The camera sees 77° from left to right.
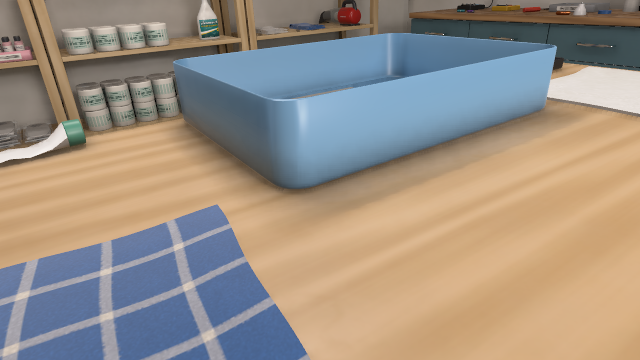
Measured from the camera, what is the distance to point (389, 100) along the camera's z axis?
1.351 feet

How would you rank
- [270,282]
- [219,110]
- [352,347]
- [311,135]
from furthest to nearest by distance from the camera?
1. [219,110]
2. [311,135]
3. [270,282]
4. [352,347]

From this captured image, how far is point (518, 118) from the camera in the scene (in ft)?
1.863

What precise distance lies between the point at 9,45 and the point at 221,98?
5.767 ft

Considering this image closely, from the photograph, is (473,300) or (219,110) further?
(219,110)

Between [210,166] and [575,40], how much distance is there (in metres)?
1.950

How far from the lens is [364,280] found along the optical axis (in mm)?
268

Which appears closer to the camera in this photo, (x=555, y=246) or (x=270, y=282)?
(x=270, y=282)

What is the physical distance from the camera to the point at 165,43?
1953 mm

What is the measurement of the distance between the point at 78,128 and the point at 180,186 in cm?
22.0

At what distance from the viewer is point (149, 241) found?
1.047 feet

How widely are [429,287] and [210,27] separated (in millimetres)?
2126

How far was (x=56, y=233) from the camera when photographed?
13.35 inches

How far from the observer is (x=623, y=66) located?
1.691 metres

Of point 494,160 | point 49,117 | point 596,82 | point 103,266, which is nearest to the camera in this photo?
point 103,266

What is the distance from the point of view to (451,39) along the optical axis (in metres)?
0.717

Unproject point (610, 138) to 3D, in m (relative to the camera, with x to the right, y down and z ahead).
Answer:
(0.347, -0.050, 0.483)

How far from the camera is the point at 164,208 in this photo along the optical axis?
1.217ft

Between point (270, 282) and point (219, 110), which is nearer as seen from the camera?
point (270, 282)

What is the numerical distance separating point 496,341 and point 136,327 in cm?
20.4

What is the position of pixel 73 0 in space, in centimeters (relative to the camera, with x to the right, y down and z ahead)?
(-121.4, -88.4, 199.1)

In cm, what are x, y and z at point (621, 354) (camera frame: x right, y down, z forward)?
(15.5, 9.0, 20.7)
